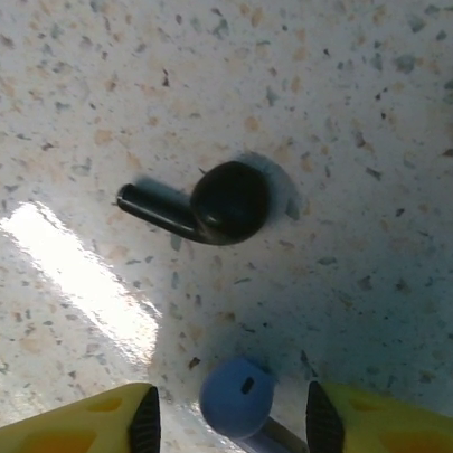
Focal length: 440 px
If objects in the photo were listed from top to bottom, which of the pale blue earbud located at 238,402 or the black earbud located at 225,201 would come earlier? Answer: The black earbud.
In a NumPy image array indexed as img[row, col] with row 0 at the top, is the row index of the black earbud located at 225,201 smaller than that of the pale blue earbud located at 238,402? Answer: Yes.
